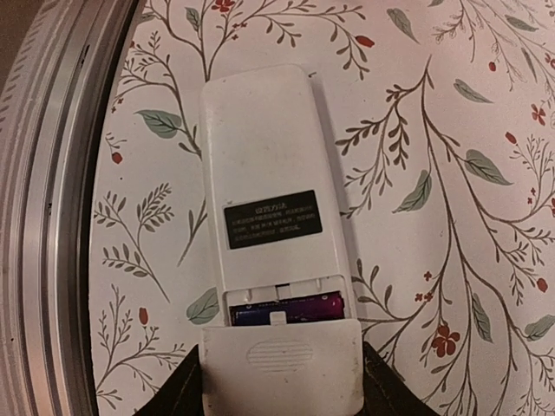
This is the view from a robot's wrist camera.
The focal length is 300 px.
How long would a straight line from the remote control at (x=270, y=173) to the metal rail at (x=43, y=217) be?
The actual distance between the remote control at (x=270, y=173) and the metal rail at (x=43, y=217) is close to 6.0 inches.
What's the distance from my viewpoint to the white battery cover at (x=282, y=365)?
In camera coordinates, the white battery cover at (x=282, y=365) has a depth of 3.1 inches.
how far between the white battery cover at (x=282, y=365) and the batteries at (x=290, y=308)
Taking depth into account, the white battery cover at (x=282, y=365) and the batteries at (x=290, y=308) are 1.3 inches apart.
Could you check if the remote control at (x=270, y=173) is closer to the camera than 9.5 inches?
yes
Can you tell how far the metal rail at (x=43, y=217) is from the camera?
The estimated depth of the metal rail at (x=43, y=217) from the camera is 5.9 inches.
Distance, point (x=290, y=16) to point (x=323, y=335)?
Point (x=290, y=16) and point (x=323, y=335) sit about 6.7 inches from each other.
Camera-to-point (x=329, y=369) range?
Along the camera's viewing axis, point (x=329, y=369) is 3.1 inches out.
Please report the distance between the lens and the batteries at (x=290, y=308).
Judging by eye, the batteries at (x=290, y=308) are 4.3 inches from the camera.
